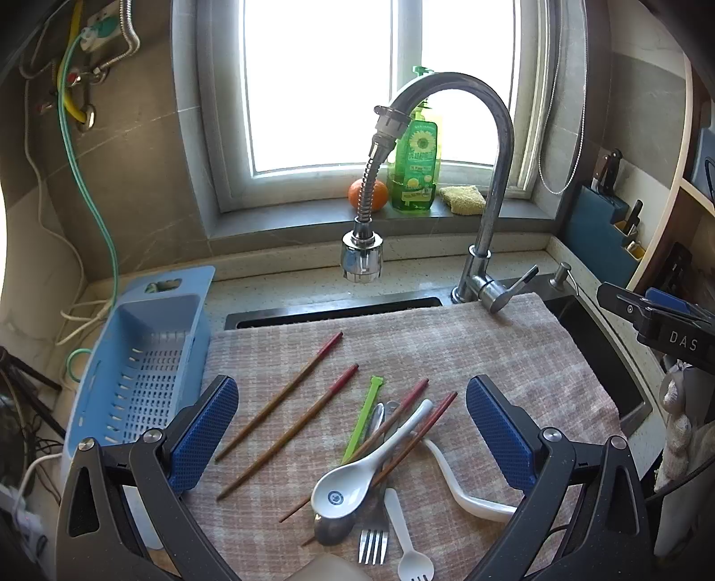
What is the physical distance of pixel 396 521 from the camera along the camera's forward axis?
0.610 feet

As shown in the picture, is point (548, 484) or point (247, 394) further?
point (247, 394)

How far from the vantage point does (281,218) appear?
487 millimetres

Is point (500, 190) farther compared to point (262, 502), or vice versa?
point (500, 190)

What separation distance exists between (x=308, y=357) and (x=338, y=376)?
0.046 meters

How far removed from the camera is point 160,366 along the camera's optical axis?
0.327 metres

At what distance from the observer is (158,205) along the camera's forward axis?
369 mm

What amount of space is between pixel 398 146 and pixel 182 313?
1.468ft

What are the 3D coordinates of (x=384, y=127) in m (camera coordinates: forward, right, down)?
(0.215, 0.028, -0.154)

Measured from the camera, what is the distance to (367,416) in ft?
0.884

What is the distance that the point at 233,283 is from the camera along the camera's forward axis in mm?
481

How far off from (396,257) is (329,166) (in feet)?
0.773

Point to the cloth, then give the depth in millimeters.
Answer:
(492, 358), 319 millimeters

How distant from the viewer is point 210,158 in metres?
0.434

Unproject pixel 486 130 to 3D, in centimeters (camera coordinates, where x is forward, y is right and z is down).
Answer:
(55.7, 34.6, -43.2)

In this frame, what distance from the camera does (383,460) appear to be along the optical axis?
229mm

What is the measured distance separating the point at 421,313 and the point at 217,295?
352mm

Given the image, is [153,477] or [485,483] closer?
[153,477]
